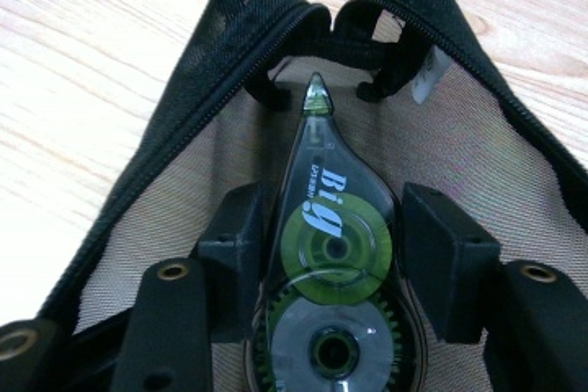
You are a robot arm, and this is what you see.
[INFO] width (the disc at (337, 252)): 2.7 cm
